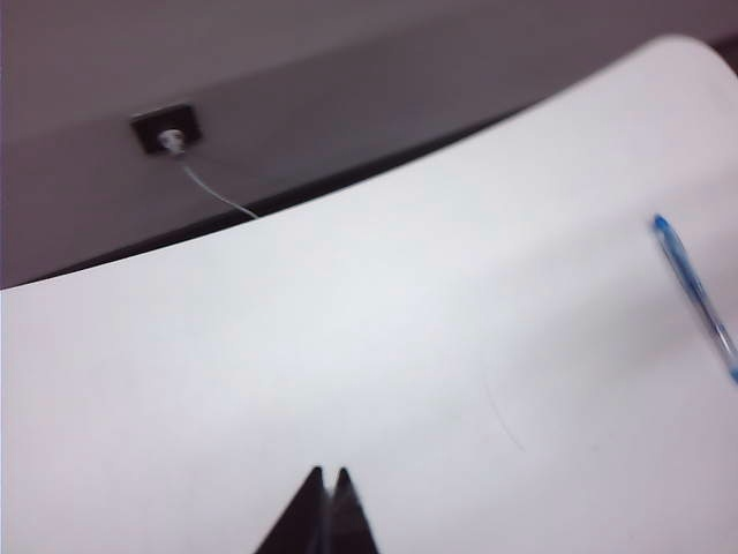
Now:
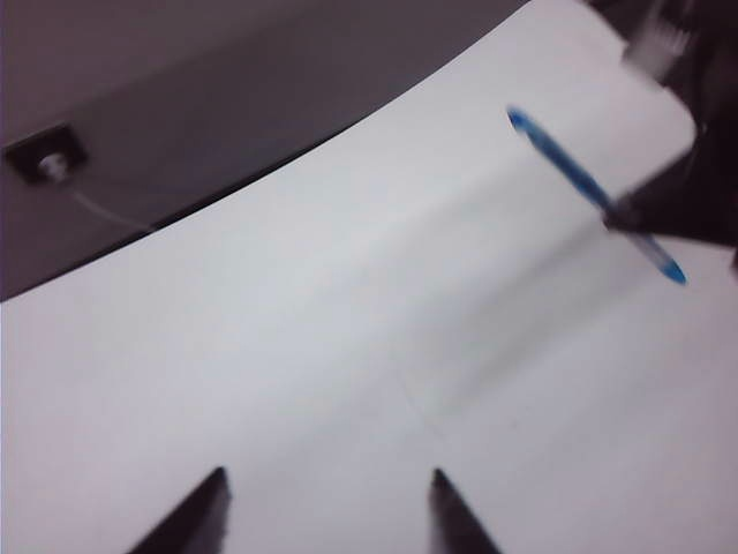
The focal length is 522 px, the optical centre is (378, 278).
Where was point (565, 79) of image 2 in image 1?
[688, 124]
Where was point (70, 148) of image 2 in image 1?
[189, 126]
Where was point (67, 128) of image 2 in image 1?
[190, 108]
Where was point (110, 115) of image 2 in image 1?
[230, 101]
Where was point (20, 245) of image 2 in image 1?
[127, 207]
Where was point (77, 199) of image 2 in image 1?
[185, 173]
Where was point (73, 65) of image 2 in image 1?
[208, 50]
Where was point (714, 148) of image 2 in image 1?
moved
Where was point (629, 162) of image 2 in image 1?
out of view
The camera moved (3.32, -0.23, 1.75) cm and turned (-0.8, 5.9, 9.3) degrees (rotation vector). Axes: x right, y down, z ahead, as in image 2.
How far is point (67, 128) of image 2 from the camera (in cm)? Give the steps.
In image 1: (190, 108)
Lens distortion: small
With the camera's turn undone = (190, 108) rotated by (0.8, -5.9, -9.3) degrees = (98, 131)
Disparity in x = 98 − 67 = 31 px
Pixels from centre = 98 − 378 = -280 px
Depth = (focal length × move right − pixels from centre × move ahead) / disparity = (522 × 3.32 − (-280) × 1.75) / 31 = (1733.04 − (-490)) / 31 = 2223.04 / 31 = 71.7 cm
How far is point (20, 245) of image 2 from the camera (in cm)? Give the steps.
In image 1: (127, 207)
Lens distortion: small
With the camera's turn undone = (127, 207) rotated by (0.8, -5.9, -9.3) degrees = (47, 244)
Disparity in x = 47 − 20 = 27 px
Pixels from centre = 47 − 378 = -331 px
Depth = (focal length × move right − pixels from centre × move ahead) / disparity = (522 × 3.32 − (-331) × 1.75) / 27 = (1733.04 − (-579.25)) / 27 = 2312.29 / 27 = 85.6 cm
